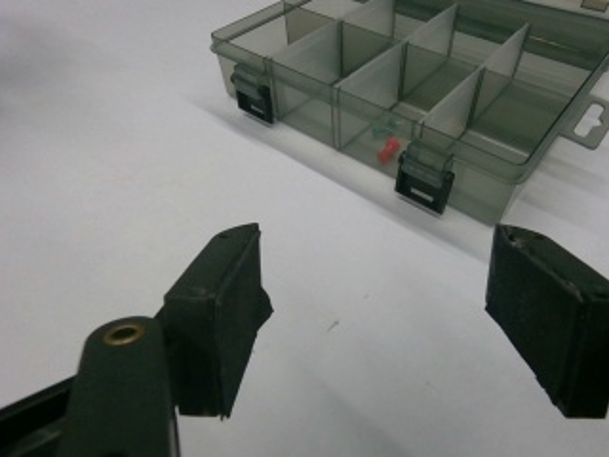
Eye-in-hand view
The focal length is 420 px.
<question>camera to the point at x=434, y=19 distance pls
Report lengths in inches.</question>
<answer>roughly 9.7 inches</answer>
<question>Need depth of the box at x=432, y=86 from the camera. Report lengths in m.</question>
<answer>roughly 0.238 metres</answer>
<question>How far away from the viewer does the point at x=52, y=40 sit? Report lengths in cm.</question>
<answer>roughly 35.5 centimetres</answer>
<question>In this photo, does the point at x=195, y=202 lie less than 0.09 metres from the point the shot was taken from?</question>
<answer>no</answer>
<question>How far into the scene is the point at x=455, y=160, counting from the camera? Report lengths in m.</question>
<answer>roughly 0.175 metres</answer>
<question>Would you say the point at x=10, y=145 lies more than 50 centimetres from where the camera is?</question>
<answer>no</answer>
